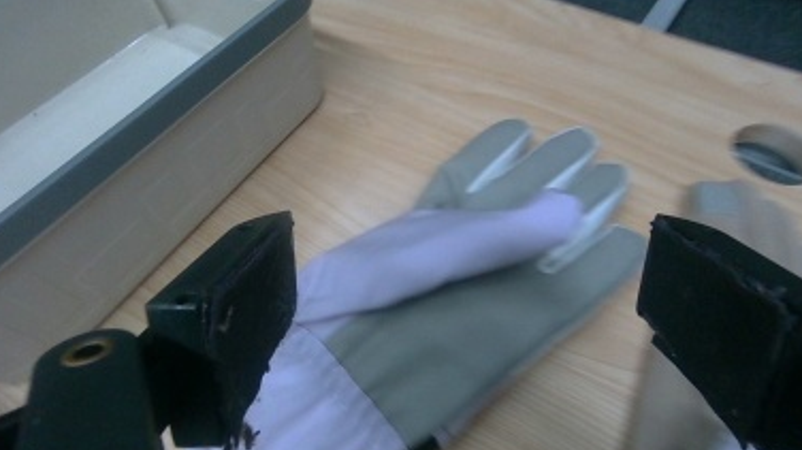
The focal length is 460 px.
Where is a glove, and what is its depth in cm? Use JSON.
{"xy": [440, 301], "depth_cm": 20.5}
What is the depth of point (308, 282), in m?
0.208
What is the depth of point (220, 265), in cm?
7.3
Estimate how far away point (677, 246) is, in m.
0.083
